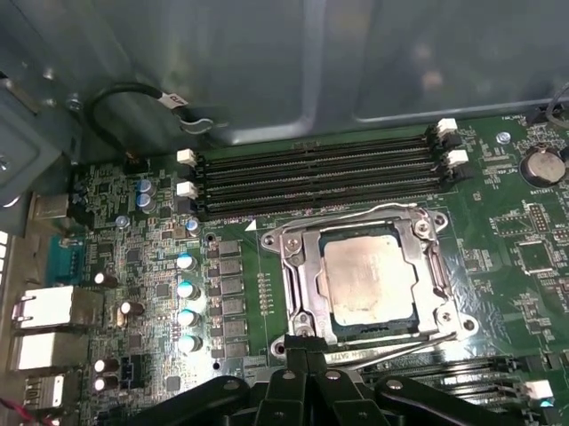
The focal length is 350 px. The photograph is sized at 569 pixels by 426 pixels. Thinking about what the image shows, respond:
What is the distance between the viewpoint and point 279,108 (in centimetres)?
19.6

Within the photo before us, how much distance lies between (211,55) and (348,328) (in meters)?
0.144

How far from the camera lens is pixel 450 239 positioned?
0.192m

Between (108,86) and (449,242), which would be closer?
(108,86)

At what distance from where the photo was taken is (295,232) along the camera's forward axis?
7.56 inches

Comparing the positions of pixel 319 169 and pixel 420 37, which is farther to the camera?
pixel 319 169

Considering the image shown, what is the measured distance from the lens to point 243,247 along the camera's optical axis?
0.194 meters

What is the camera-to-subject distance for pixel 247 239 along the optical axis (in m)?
0.196

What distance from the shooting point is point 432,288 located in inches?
6.99

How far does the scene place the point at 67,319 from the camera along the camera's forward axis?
0.509ft

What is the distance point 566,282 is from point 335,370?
0.146m

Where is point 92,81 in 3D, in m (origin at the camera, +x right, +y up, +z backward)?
(-0.087, 0.062, -0.159)

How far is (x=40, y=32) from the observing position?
13.3 centimetres

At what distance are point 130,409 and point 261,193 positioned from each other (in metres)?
0.128

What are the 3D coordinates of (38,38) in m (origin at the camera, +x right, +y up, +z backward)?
(-0.095, 0.070, -0.135)

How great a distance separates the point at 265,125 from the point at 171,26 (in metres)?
0.081

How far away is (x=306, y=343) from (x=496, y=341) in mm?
100

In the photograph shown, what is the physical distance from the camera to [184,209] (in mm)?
185

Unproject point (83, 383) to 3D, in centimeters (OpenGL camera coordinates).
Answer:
(-9.9, -8.2, -17.2)

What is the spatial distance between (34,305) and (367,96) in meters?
0.194

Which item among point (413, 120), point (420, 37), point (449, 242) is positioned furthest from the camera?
point (413, 120)

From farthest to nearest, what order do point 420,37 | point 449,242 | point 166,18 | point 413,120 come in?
point 413,120 → point 449,242 → point 420,37 → point 166,18
